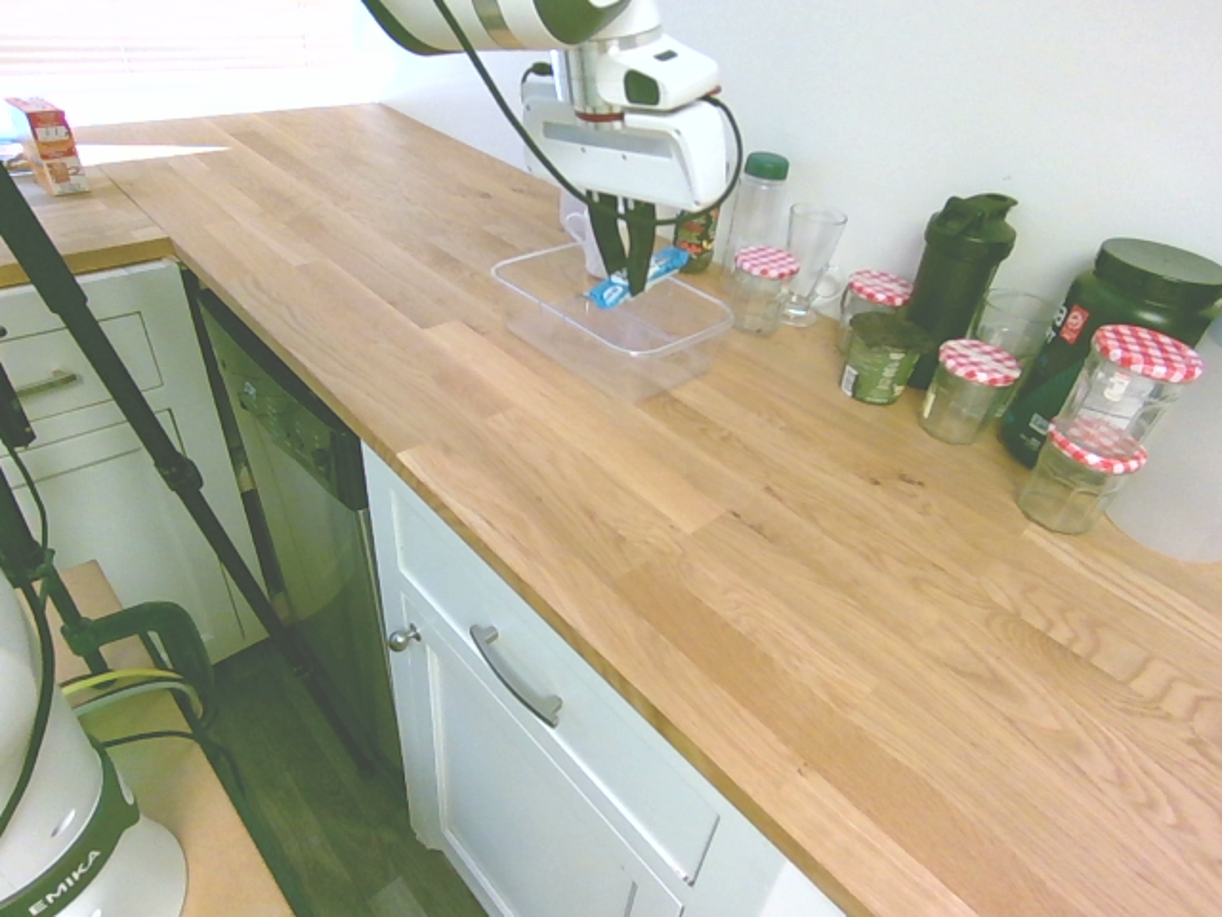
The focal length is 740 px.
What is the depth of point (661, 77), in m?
0.53
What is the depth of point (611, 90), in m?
0.56
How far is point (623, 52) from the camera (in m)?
0.54
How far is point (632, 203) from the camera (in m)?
0.64
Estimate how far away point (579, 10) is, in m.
0.46
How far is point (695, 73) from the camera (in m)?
0.54
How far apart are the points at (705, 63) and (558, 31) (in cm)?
13.9
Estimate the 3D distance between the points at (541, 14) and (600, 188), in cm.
19.5
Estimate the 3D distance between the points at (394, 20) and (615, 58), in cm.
15.5
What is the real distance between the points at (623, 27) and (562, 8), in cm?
9.7
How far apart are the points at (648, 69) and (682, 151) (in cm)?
6.2
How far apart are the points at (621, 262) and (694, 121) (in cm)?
17.1
